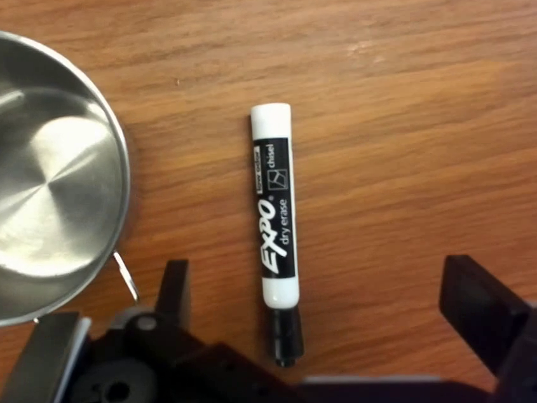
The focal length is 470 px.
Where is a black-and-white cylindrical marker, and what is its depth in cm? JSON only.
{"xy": [272, 113], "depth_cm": 22.1}
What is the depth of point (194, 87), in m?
0.23
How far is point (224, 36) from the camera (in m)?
0.23
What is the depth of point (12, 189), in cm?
22.4
